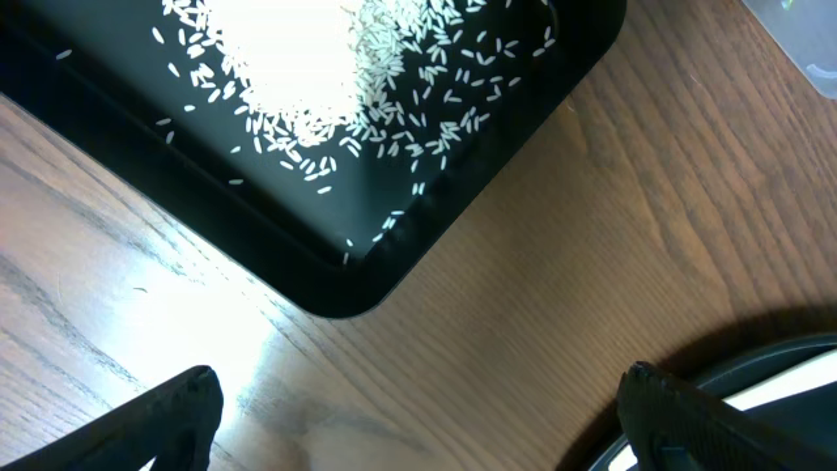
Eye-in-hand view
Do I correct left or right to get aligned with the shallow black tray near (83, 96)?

left

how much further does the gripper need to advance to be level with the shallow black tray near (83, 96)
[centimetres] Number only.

11.1

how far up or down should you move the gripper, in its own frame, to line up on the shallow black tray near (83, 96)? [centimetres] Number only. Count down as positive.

-4.8

